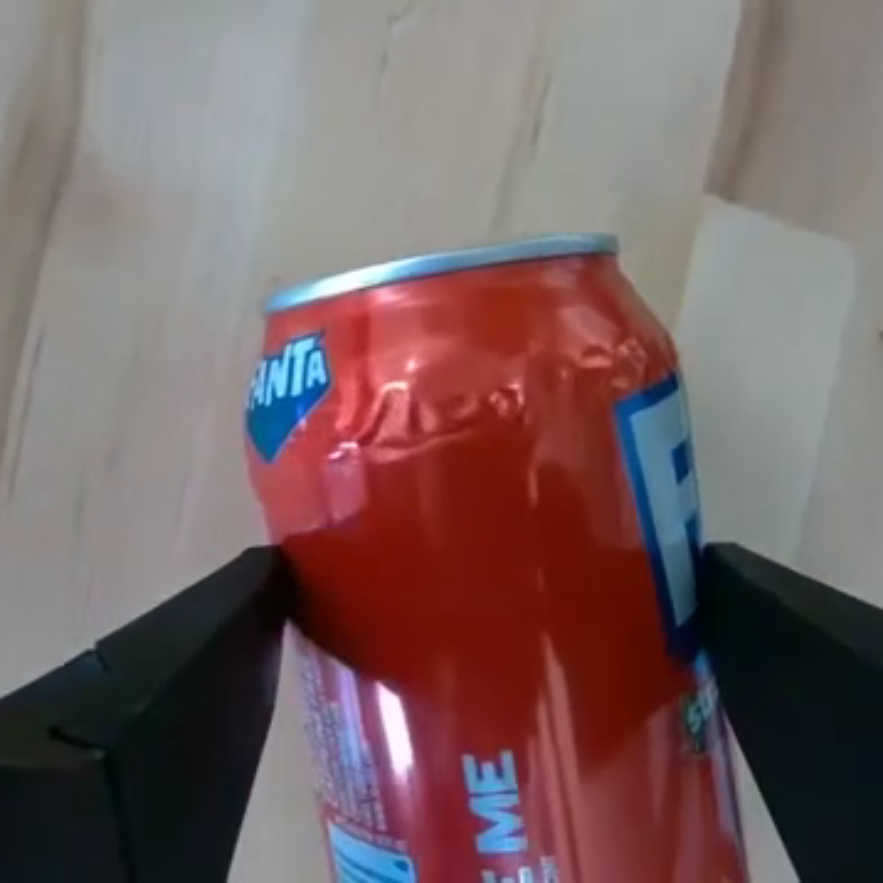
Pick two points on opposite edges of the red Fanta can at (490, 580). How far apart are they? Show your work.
Real span ~ 5.0 cm
Edges: (296, 608), (699, 552)
Span in the image = sqrt((699 - 296)**2 + (608 - 552)**2) = 407 px
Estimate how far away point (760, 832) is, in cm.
15.7
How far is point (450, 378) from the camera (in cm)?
8.6
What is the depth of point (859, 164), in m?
0.143
